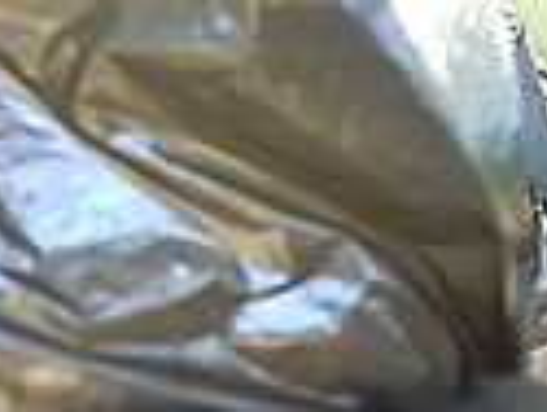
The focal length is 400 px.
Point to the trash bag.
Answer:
[181, 221]

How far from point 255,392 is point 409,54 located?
11.4 cm

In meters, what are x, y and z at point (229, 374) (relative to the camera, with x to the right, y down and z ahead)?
(-0.013, 0.049, 0.116)

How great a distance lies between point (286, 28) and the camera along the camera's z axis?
13.2 centimetres

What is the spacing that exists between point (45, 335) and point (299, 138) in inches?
3.79

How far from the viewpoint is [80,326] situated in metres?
0.107

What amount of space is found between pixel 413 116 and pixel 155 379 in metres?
0.112

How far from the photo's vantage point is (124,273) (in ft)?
0.377

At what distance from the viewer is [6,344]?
0.100 m

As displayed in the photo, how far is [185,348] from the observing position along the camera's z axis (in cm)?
11.4

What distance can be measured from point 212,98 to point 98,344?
0.083 meters

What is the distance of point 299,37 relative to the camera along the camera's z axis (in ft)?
0.432

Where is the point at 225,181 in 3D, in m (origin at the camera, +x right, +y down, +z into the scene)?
(-0.016, -0.008, 0.133)

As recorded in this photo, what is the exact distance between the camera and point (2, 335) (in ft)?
0.329

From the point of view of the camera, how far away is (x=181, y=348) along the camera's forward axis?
11.4 cm
